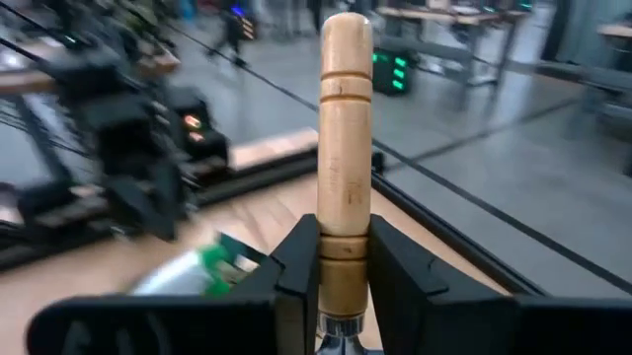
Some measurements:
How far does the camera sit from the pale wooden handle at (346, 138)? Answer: Approximately 10 centimetres.
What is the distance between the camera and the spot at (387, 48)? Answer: Maybe 343 centimetres.
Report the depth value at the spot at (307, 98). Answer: It's about 356 centimetres away.
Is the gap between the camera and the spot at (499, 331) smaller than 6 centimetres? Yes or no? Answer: Yes
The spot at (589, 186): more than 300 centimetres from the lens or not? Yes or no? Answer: No
